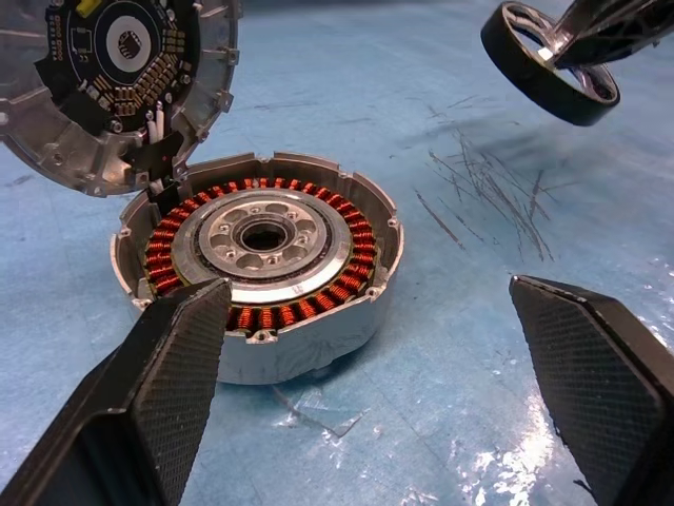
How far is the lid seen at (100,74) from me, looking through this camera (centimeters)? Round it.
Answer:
11 centimeters
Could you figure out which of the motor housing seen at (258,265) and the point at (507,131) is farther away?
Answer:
the point at (507,131)
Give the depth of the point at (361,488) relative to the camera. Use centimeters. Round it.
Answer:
11 centimeters
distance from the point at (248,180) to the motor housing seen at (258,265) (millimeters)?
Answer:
45 millimeters
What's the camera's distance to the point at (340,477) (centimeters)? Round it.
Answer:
11 centimeters
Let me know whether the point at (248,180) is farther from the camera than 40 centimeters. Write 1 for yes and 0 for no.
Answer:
0
